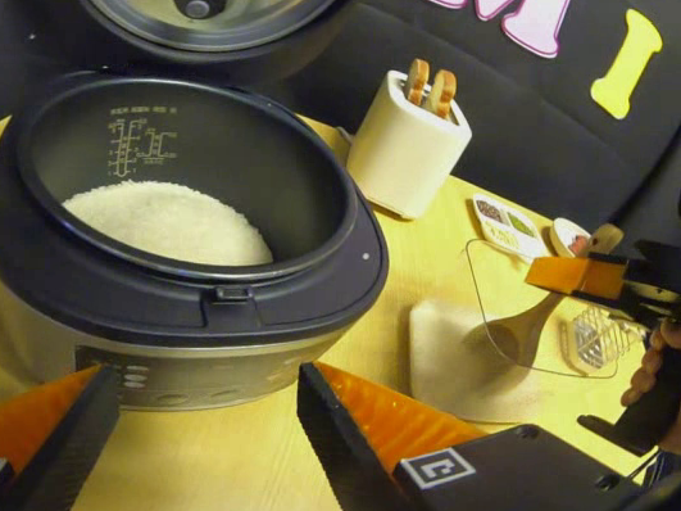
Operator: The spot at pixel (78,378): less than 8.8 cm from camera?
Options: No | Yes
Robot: No
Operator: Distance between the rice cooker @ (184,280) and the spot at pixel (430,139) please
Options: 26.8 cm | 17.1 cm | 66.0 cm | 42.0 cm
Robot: 42.0 cm
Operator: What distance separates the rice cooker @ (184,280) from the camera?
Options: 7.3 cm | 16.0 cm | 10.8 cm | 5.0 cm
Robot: 16.0 cm
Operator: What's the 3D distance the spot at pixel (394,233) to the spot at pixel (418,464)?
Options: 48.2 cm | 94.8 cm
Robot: 48.2 cm
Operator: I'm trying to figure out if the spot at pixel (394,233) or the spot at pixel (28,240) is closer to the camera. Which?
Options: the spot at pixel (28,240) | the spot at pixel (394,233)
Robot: the spot at pixel (28,240)
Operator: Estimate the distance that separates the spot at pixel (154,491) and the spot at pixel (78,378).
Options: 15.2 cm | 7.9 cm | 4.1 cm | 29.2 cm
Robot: 15.2 cm
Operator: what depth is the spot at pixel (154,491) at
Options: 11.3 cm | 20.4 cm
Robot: 20.4 cm
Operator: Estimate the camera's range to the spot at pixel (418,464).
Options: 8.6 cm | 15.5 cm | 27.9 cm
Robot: 8.6 cm
